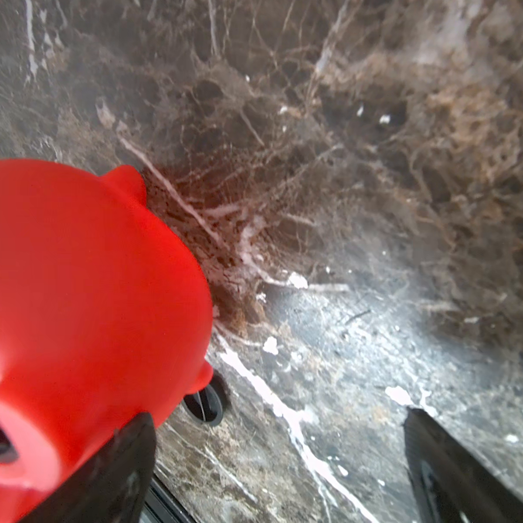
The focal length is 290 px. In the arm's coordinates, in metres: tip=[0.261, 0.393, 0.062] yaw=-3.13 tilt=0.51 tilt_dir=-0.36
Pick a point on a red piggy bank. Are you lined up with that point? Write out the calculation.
Red piggy bank: at (38, 297)
Going straight down, the gripper lands at: (329, 347)
Offset right in the picture ≈ -0.064 m
Offset up in the picture ≈ 0.042 m
Picture right, in the arm's axes = (cos(yaw), sin(yaw)) = (cos(-3.13), sin(-3.13)) = (-1.000, -0.012)
Picture up, in the arm's axes = (-sin(yaw), cos(yaw)) = (0.012, -1.000)
Move = offset right · picture right + offset up · picture up = -0.064 · (-1.000, -0.012) + 0.042 · (0.012, -1.000) = (0.065, -0.041) m
New position = tip + move = (0.261, 0.393) + (0.065, -0.041) = (0.326, 0.352) m
Length of the move = √(0.065² + (-0.041)²) = 0.077 m
Lined up (within 0.02 m)? 0.077 ≥ 0.02, so no
